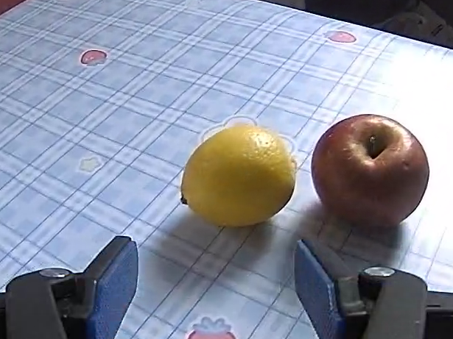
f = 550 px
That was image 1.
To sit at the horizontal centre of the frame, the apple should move left.
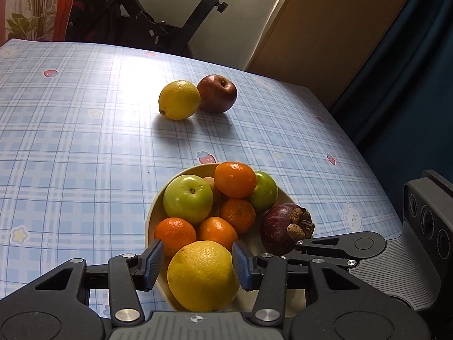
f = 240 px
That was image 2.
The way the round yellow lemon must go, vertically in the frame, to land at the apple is down.
